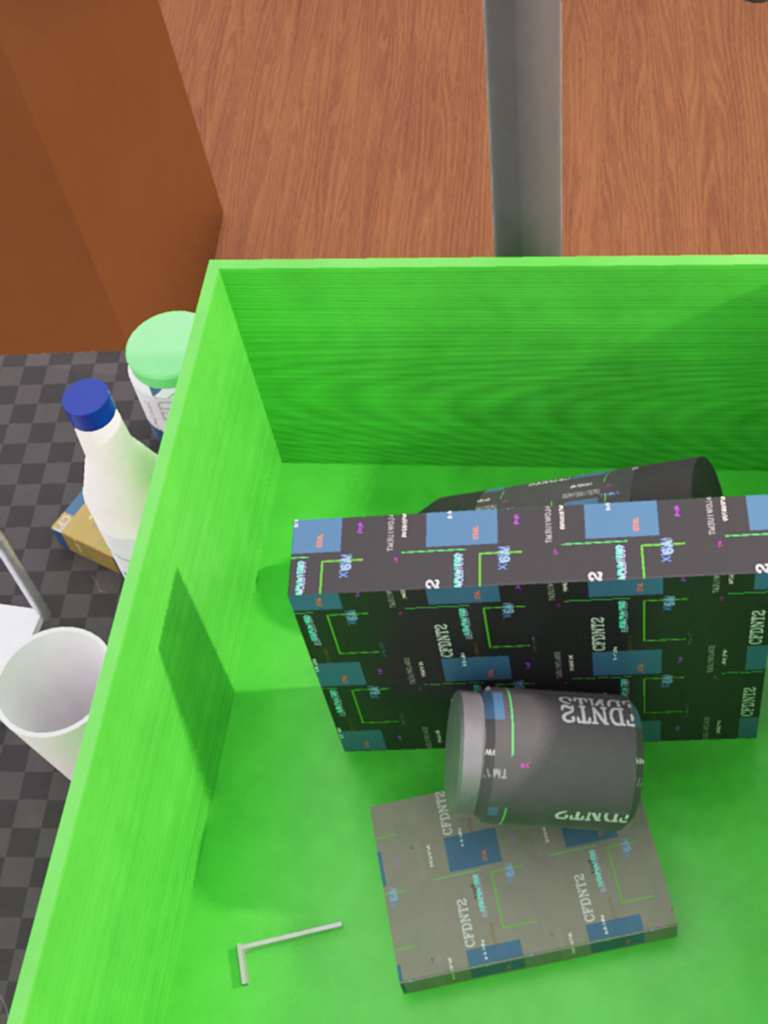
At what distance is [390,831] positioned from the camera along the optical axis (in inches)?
37.88

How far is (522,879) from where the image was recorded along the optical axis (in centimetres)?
93.1

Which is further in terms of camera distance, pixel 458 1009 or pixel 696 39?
pixel 696 39

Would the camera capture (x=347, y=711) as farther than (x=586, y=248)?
No

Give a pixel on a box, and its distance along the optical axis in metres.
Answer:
[537, 613], 0.867 metres

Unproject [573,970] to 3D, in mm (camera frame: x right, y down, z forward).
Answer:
(116, 281, 915)

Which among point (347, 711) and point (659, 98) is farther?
point (659, 98)

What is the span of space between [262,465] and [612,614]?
353mm

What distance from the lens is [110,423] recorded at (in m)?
0.946

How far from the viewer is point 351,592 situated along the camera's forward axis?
2.806 ft

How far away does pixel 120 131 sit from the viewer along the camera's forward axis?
2.113 m

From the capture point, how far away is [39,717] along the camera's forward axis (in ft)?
3.371

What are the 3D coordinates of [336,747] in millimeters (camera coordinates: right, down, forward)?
(-33, 162, 1026)

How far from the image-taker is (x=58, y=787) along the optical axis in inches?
41.03

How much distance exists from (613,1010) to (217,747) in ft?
1.031

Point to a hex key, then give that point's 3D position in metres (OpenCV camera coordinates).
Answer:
[276, 941], at (-0.068, 0.273, 0.948)

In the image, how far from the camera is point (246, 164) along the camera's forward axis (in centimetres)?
273.2

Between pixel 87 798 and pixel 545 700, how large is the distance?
279 millimetres

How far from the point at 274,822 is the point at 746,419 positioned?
1.423ft
